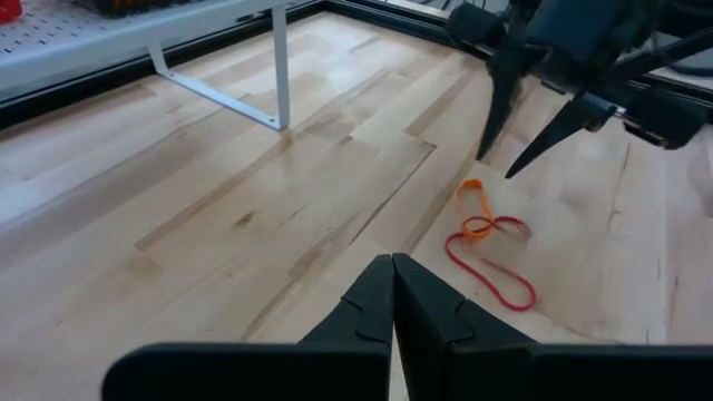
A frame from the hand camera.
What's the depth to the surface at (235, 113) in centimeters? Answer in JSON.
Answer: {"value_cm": 41.2}
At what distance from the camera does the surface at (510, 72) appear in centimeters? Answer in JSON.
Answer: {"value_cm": 27.4}
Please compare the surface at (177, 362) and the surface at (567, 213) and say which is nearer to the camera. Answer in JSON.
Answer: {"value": "surface at (177, 362)"}
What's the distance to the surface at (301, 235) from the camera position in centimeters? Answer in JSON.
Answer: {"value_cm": 29.0}
